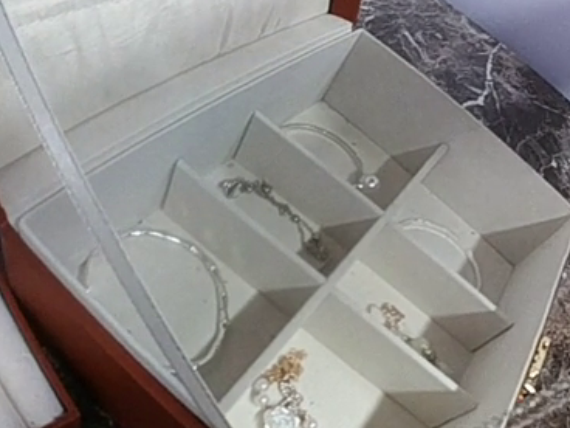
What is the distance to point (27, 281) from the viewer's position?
0.527 feet

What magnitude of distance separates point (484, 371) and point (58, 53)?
214mm

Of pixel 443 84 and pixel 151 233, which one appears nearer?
pixel 151 233

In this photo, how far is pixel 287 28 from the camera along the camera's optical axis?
26.8cm

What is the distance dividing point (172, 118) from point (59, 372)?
10.7 centimetres

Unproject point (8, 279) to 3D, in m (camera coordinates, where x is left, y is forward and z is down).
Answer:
(0.099, 0.172, 0.022)

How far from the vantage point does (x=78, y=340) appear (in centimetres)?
15.5

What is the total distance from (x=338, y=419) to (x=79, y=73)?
167mm

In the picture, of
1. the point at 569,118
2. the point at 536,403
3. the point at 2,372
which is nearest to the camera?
the point at 2,372

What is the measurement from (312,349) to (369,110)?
6.18 inches

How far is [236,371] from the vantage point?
0.208 m

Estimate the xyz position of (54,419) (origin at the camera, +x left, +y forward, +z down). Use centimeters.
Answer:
(7.6, 15.4, 6.6)

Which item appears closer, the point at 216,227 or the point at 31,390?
the point at 31,390

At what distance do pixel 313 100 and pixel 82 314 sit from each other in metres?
0.214

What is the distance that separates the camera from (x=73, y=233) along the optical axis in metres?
0.185

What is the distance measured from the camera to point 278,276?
0.219 m

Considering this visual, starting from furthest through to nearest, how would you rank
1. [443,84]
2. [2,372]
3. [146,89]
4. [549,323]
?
[443,84] > [549,323] > [146,89] > [2,372]

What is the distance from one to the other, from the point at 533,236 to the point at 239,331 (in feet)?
0.602

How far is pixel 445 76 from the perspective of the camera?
16.97 inches

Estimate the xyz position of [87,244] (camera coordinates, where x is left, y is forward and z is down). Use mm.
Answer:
(78, 200, 11)

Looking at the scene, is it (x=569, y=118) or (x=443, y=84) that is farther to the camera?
(x=569, y=118)

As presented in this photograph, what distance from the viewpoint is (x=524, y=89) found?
0.488m

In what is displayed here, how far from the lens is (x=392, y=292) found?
26.0cm
